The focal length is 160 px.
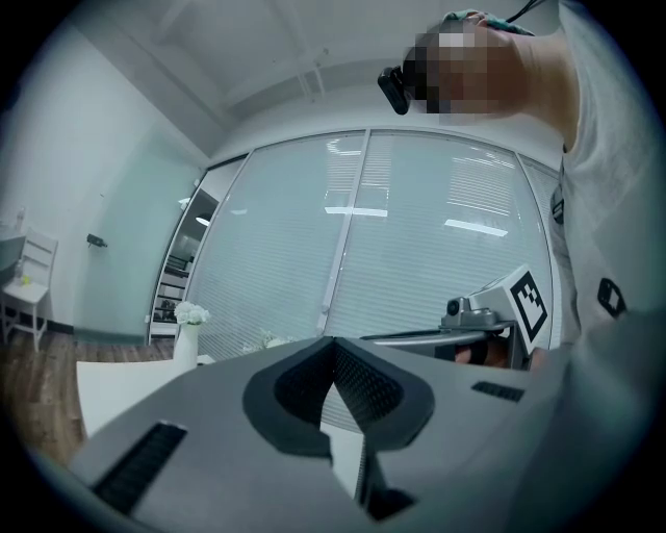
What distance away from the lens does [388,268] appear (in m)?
0.624

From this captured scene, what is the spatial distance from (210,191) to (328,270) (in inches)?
92.91

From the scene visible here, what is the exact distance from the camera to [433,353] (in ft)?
0.302

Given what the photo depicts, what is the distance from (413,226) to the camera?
25.43 inches

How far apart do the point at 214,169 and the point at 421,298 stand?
247.9cm

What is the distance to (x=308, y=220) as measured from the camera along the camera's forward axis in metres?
0.804

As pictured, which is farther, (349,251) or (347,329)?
(349,251)

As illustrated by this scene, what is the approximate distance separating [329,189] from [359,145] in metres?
0.433

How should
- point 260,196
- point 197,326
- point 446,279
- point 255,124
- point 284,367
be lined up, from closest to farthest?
point 284,367, point 197,326, point 446,279, point 260,196, point 255,124

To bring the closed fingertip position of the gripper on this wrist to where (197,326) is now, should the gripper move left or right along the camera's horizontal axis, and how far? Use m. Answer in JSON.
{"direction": "left", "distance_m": 0.495}

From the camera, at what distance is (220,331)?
2.434 ft

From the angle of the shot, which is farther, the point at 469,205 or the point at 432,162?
the point at 432,162

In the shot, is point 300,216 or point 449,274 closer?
point 449,274

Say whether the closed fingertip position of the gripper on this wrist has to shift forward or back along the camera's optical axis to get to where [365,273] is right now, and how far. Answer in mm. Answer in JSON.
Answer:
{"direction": "forward", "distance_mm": 532}

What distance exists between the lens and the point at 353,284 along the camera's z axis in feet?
2.103

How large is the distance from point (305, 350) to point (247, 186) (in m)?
1.359

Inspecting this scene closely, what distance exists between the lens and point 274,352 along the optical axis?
8.0cm

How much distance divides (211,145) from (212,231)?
1.646 metres

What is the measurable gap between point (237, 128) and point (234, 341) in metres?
2.803

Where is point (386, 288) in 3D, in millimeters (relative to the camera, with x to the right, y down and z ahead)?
(217, 103, 600)

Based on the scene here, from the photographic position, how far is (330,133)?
3.333ft

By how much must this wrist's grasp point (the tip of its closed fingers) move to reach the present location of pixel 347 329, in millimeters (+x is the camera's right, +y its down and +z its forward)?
(52, 210, 481)

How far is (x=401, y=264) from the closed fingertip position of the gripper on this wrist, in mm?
576

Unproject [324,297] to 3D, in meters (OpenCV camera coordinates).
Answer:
(-0.033, 0.145, 0.654)

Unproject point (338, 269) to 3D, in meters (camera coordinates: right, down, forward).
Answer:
(0.029, 0.026, 0.674)

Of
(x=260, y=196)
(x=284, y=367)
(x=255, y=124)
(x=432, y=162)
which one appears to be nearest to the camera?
(x=284, y=367)

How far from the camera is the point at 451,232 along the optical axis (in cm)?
59.1
